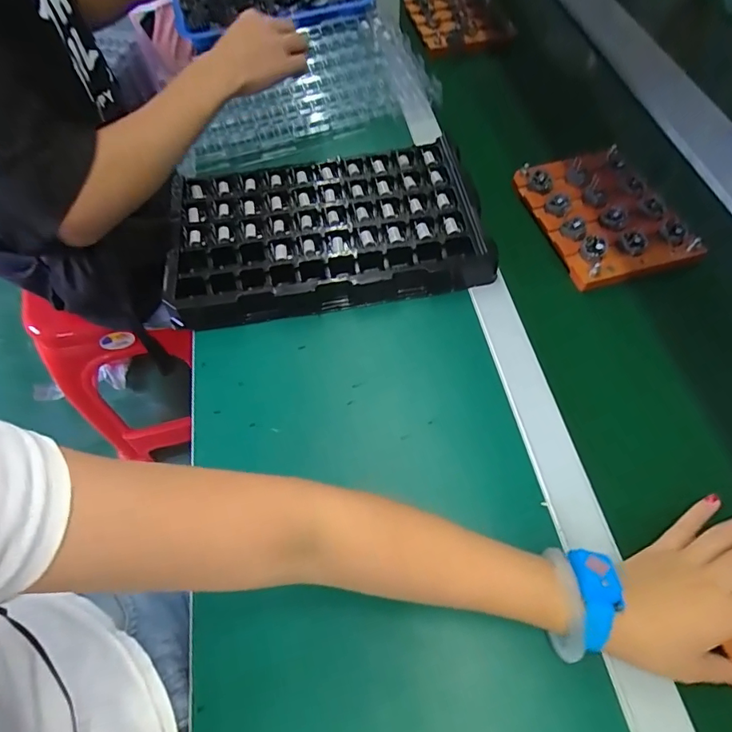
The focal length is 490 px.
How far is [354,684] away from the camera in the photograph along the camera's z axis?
1.152ft

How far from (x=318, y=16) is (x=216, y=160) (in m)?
0.33

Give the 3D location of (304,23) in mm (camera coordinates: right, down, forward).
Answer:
(-93, -517, 735)

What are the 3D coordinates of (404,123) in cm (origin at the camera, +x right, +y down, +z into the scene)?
(5.4, -33.6, 67.3)

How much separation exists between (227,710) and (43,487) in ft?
0.82

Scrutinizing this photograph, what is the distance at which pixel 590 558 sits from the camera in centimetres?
32.4

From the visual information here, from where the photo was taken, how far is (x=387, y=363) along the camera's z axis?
481 mm

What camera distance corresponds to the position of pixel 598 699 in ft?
1.04

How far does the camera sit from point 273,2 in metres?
0.76

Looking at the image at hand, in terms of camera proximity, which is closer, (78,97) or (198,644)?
(198,644)

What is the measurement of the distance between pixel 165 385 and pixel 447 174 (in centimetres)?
104.8

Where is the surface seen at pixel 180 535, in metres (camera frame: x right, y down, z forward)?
(-0.087, 0.079, 0.229)

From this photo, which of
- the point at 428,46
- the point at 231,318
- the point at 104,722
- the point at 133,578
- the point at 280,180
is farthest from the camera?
the point at 428,46

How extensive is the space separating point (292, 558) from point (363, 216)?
15.51 inches

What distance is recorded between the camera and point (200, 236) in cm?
54.5

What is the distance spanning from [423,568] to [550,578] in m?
0.09

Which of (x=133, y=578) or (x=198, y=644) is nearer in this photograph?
(x=133, y=578)

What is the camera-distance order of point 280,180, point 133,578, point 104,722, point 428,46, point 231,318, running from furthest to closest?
point 428,46, point 280,180, point 231,318, point 104,722, point 133,578

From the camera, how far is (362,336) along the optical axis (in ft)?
1.64

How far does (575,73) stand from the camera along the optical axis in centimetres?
131.7

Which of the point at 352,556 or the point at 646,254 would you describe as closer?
the point at 352,556

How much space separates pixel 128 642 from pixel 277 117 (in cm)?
60.1

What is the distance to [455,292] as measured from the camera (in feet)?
1.70
